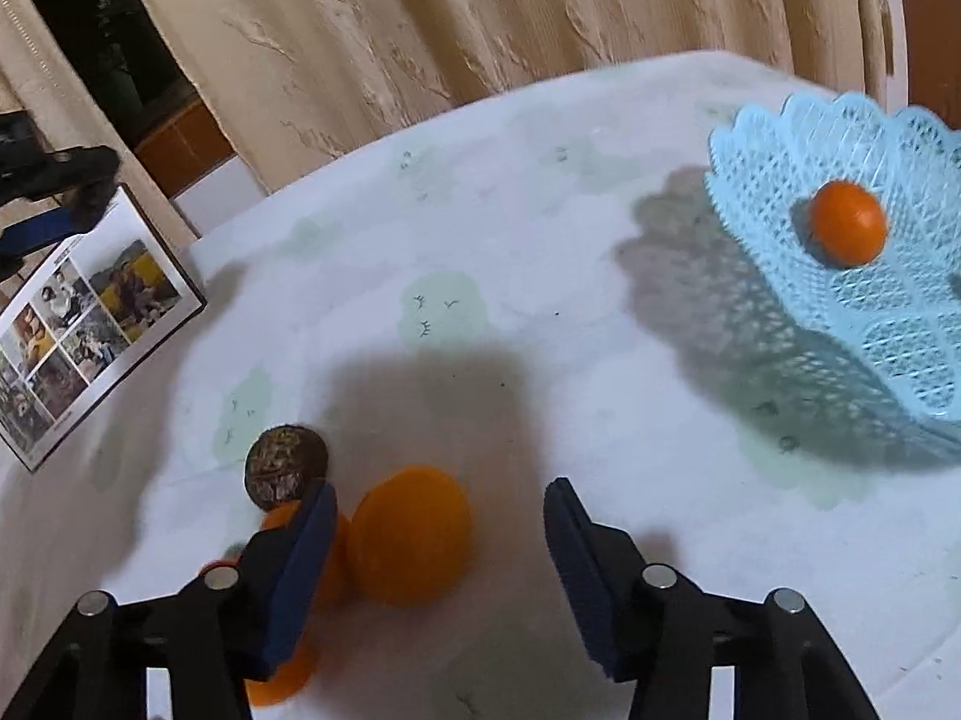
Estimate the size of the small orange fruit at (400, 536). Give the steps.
Actual size ≈ 3.6 cm
Opposite edges: (348, 536), (472, 536)
Size in the image = 472 − 348 = 124 px
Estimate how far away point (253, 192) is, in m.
0.683
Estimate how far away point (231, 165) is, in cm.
64.2
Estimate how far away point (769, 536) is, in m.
0.101
